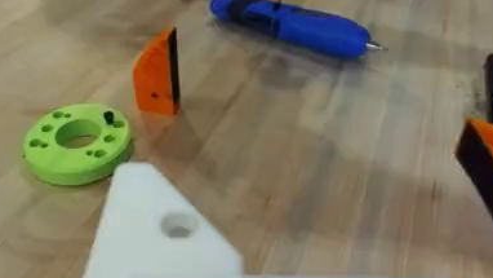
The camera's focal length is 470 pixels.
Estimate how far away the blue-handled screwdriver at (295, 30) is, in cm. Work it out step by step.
Real size: about 4.4 cm
Endpoints: (292, 43), (303, 8)
Size in pixels = sqrt((303 - 292)^2 + (43 - 8)^2) = 37 px
Distance = focal length * real size / size in pixels = 470 * 4.4 / 37 = 55.9 cm
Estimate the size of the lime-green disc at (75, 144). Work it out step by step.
Real size: about 8.6 cm
Endpoints: (23, 152), (130, 137)
Size in pixels = sqrt((130 - 23)^2 + (152 - 137)^2) = 108 px
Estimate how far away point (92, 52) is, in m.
0.547
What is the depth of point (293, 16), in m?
0.552
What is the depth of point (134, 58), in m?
0.538
